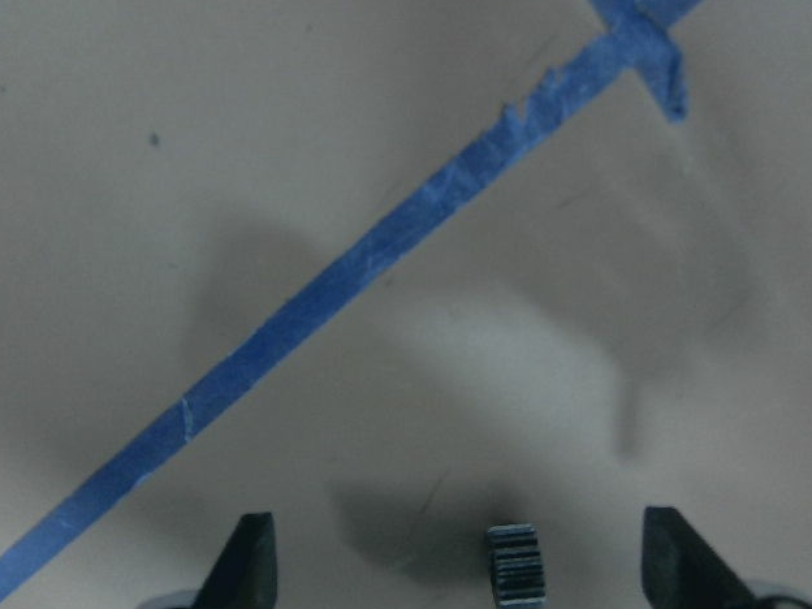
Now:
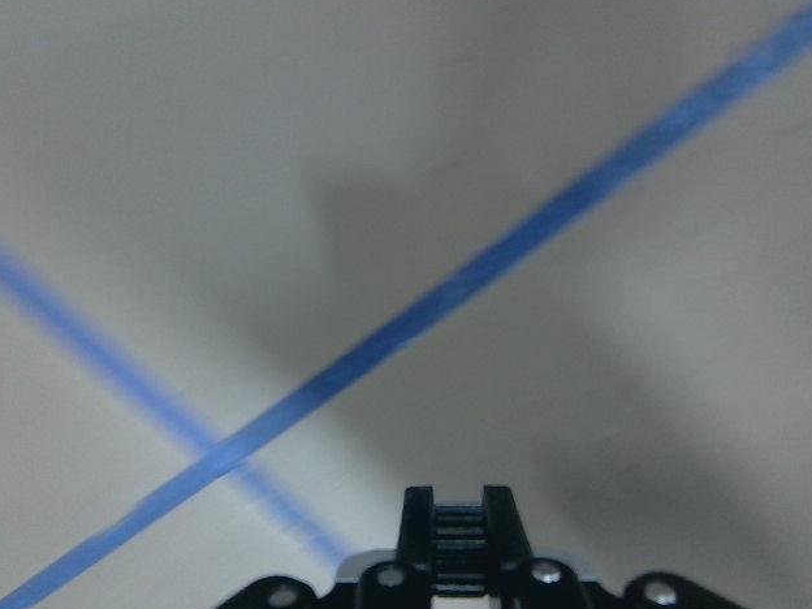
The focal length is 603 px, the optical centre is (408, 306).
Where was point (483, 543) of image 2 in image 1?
on the gripper
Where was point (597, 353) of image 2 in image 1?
[490, 427]
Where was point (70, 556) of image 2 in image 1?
out of view
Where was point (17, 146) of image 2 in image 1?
out of view
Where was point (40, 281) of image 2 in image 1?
out of view
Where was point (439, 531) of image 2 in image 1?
on the gripper
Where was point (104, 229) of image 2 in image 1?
out of view
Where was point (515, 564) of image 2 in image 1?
on the gripper
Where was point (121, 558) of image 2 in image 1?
out of view
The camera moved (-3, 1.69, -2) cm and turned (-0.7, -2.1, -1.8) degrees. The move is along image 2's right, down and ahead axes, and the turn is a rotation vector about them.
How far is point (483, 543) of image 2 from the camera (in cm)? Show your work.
In image 1: it moves with the camera, so can't triangulate
Depth by eye ~ 12.7 cm
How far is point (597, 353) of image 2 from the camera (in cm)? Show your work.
In image 1: (490, 427)
Lens distortion: small
With the camera's turn undone = (490, 427) rotated by (0.7, 2.1, 1.8) degrees = (509, 423)
Shift in x = 509 - 597 = -88 px
Pixels from centre = 509 - 408 = 101 px
Depth = (focal length * move right - pixels from centre * move ahead) / shift = (603 * (-3) - 101 * (-2)) / (-88) = (-1809 - (-202)) / (-88) = -1607 / (-88) = 18.3 cm
